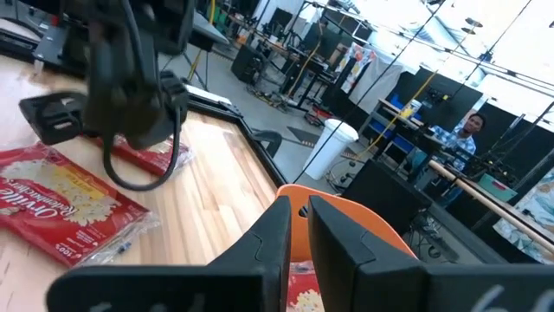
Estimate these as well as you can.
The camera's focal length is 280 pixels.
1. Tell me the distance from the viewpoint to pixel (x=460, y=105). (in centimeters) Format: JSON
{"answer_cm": 231.8}
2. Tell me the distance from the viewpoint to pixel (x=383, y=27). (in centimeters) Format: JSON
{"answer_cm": 455.2}
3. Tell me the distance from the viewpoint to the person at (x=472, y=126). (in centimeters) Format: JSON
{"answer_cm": 280.4}
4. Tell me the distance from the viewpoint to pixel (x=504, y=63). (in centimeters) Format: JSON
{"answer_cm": 368.6}
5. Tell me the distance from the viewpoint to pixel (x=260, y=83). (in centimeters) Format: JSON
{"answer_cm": 485.6}
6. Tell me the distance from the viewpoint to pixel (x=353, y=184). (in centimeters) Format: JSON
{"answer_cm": 250.6}
